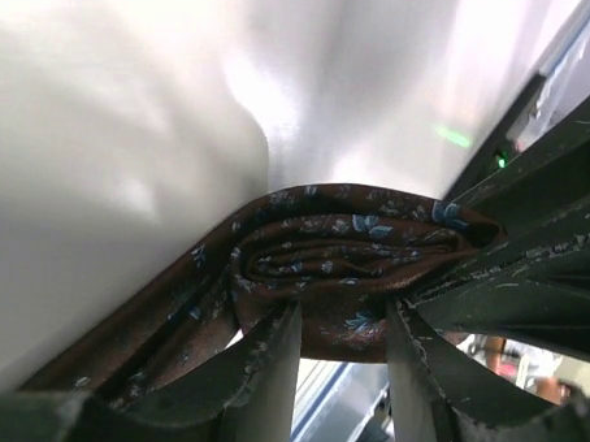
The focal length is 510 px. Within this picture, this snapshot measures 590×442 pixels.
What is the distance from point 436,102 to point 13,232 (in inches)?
7.76

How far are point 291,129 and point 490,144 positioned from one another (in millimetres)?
294

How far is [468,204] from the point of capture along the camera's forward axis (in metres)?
0.17

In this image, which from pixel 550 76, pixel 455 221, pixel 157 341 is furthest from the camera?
pixel 550 76

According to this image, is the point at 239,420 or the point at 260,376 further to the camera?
the point at 260,376

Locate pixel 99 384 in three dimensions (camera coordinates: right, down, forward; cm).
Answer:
(-4.6, 3.8, 12.2)

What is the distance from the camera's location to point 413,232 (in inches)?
6.08

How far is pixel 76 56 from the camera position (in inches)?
3.13

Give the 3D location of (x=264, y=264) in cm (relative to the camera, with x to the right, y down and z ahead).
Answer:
(-0.9, 1.3, 14.8)

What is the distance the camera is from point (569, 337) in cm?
14.2

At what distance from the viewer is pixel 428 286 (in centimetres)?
15.2

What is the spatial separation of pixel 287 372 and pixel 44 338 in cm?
4.9

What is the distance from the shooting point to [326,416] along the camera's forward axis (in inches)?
16.73

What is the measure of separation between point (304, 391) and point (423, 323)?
228 millimetres

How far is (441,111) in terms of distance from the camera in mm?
252

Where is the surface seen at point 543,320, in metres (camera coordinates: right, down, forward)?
(0.075, 0.030, 0.146)

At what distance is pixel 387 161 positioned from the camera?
0.23 metres

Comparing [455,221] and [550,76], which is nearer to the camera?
[455,221]

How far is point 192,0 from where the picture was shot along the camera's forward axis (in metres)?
0.09

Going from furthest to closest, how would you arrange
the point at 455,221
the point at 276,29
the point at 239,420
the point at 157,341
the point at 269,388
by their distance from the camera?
1. the point at 455,221
2. the point at 157,341
3. the point at 276,29
4. the point at 269,388
5. the point at 239,420

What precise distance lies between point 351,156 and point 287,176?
0.135 ft

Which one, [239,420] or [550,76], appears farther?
[550,76]
